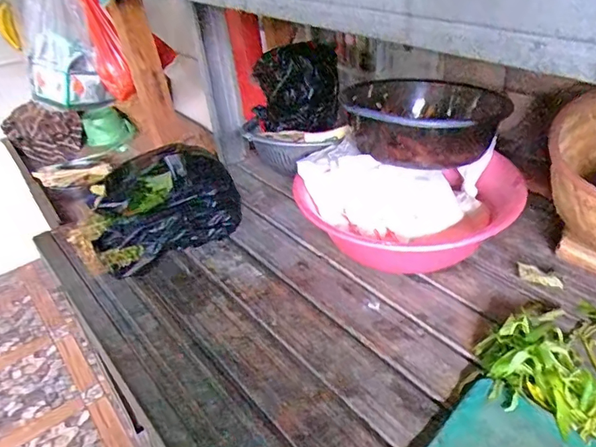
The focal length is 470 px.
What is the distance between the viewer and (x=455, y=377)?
1.869ft

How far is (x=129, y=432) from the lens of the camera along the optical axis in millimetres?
1587

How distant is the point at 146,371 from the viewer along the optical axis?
630 millimetres

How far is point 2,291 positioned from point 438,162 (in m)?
2.05

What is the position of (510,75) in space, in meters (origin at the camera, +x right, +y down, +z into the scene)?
(0.470, -0.328, 1.007)

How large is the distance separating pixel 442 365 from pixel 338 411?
147mm

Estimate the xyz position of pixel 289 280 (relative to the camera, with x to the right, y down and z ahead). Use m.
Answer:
(-0.012, 0.091, 0.751)

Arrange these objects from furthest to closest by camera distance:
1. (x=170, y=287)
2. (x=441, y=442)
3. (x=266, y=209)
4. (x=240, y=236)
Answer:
(x=266, y=209) > (x=240, y=236) > (x=170, y=287) > (x=441, y=442)

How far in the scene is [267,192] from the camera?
973 millimetres

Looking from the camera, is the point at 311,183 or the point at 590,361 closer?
the point at 590,361

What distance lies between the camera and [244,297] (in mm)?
732

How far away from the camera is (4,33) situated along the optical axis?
4.146 ft

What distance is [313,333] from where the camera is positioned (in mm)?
656

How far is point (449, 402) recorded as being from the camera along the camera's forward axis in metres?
0.54

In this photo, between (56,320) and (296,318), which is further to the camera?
(56,320)

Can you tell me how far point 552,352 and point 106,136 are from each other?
6.102ft

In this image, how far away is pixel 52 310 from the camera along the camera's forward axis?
6.727 ft

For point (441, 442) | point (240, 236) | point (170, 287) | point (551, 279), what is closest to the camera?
point (441, 442)

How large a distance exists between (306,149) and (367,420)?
543mm

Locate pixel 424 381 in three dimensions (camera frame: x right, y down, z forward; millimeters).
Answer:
(155, 195, 569)

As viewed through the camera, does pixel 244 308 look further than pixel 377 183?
No

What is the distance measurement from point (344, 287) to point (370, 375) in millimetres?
164

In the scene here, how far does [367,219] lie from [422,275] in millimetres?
143
